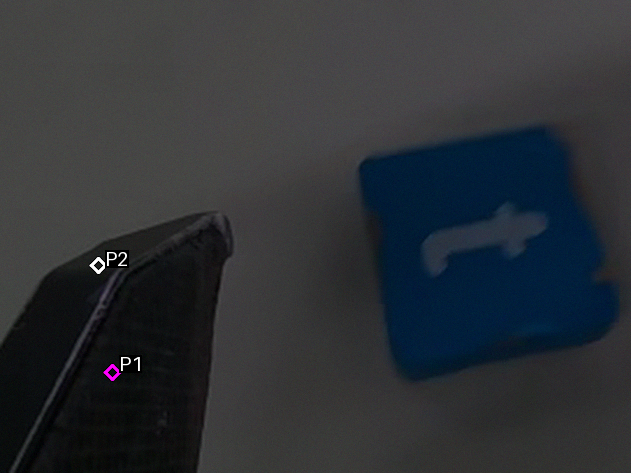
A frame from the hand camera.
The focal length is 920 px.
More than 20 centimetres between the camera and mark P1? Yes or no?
No.
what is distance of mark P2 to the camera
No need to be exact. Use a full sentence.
The photo places mark P2 at a depth of 8 centimetres.
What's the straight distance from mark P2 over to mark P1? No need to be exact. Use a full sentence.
Measured in 3D, the distance from mark P2 to mark P1 is 1 centimetre.
